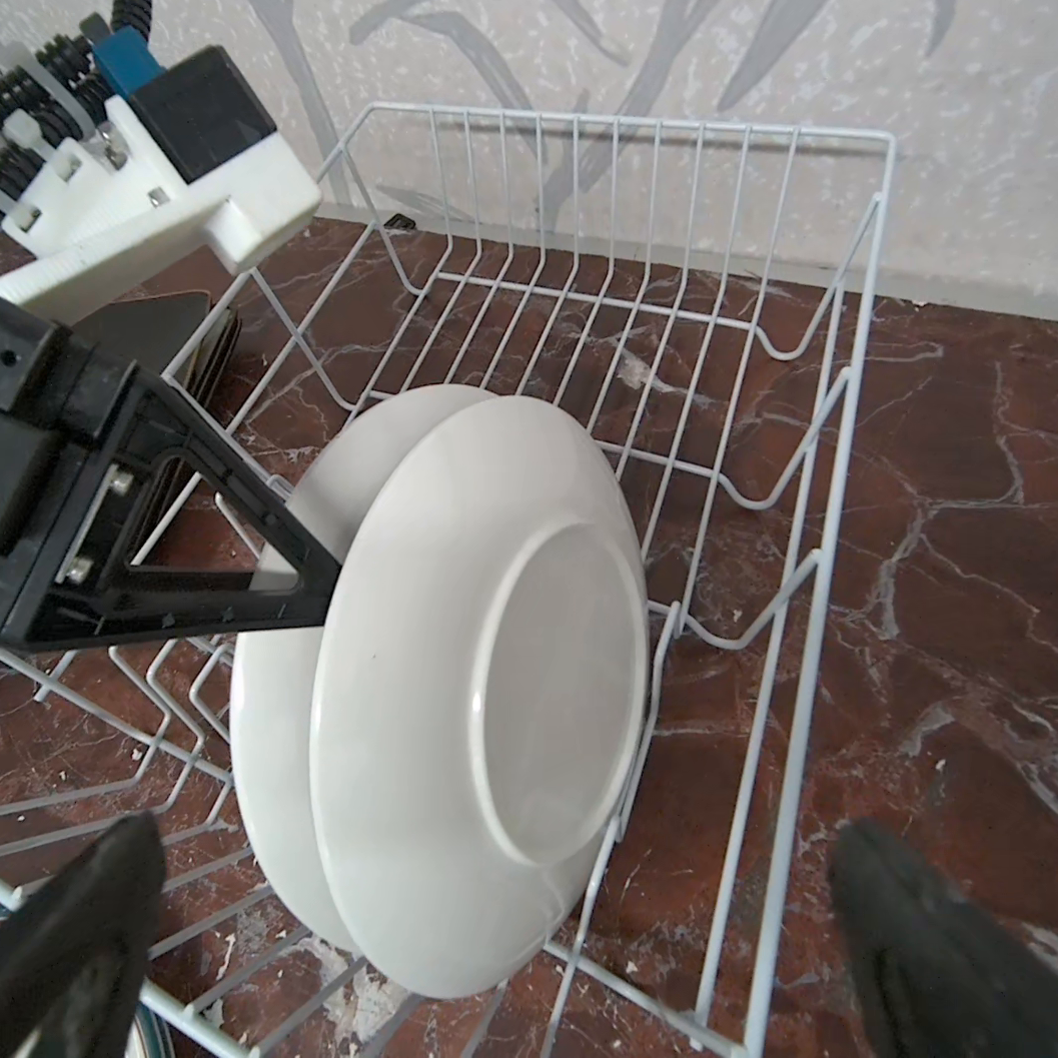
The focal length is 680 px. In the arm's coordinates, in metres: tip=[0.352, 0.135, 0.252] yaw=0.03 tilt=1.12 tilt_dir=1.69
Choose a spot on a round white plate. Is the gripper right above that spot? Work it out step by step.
Round white plate: at (481, 655)
Where the gripper would land: (582, 950)
Offset right in the picture ≈ -0.016 m
Offset up in the picture ≈ 0.064 m
Picture right, in the arm's axes = (cos(yaw), sin(yaw)) = (cos(0.03), sin(0.03)) = (1.000, 0.030)
Picture up, in the arm's axes = (-sin(yaw), cos(yaw)) = (-0.030, 1.000)
Move = offset right × picture right + offset up × picture up = -0.016 × (1.000, 0.030) + 0.064 × (-0.030, 1.000) = (-0.018, 0.064) m
Target = tip + move = (0.352, 0.135) + (-0.018, 0.064) = (0.334, 0.199) m
Distance to move = √((-0.018)² + 0.064²) = 0.066 m
Lined up (within 0.02 m)? 0.066 ≥ 0.02, so no
